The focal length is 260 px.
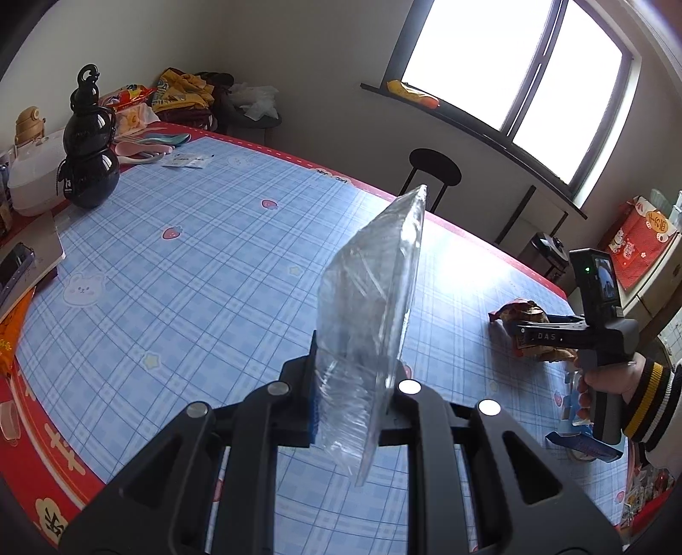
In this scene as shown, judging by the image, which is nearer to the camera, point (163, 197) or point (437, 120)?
point (163, 197)

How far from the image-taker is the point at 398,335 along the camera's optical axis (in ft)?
0.26

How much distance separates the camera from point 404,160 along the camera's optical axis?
1204 mm

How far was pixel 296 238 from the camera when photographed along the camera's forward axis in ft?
1.18

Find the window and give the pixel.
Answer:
(511,73)

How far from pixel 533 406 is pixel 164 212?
59.8cm

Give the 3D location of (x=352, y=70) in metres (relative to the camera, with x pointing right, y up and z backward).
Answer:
(0.051, 0.930, -0.933)

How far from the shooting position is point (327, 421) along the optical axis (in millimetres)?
85

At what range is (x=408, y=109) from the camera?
1.02m

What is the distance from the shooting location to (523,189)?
3.808 feet

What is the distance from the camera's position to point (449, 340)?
305mm

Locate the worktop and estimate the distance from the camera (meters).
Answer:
(468, 256), 0.479 meters

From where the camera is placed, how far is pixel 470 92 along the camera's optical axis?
1009 millimetres

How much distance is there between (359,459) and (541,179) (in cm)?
162.4

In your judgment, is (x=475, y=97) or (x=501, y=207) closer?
(x=475, y=97)

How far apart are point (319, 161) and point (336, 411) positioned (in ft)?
4.40

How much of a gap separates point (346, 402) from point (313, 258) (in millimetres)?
269

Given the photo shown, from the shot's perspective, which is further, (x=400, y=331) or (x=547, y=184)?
(x=547, y=184)

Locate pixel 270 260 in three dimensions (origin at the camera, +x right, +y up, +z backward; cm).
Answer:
(-8.7, 1.7, -31.3)
